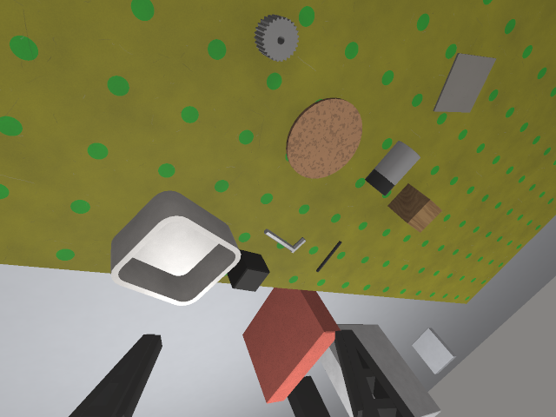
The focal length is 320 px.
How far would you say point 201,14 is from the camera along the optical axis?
0.778 feet

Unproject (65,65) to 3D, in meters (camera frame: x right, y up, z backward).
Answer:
(-0.149, 0.101, -0.223)

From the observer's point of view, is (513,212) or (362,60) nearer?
(362,60)

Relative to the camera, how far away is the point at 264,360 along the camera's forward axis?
1607mm

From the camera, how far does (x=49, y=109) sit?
23.4 centimetres

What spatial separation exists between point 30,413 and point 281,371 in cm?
120.0

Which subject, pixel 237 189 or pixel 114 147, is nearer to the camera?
pixel 114 147

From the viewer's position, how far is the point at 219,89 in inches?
10.78

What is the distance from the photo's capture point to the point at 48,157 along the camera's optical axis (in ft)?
0.827

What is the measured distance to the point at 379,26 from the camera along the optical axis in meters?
0.297

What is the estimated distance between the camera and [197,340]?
1686mm

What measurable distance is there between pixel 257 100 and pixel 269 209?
131mm

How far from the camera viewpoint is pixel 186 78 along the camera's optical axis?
0.258 m

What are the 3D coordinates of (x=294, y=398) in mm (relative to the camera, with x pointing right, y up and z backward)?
(117, -1380, -2307)

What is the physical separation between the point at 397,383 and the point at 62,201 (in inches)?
88.03

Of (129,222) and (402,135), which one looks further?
(402,135)

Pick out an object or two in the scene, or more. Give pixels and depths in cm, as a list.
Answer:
- cube (248,272): 37.1 cm
- block (414,208): 42.7 cm
- hex key (285,242): 41.0 cm
- gear (270,35): 24.6 cm
- coaster (324,137): 34.1 cm
- battery (393,168): 37.6 cm

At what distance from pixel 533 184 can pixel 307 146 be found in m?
0.516
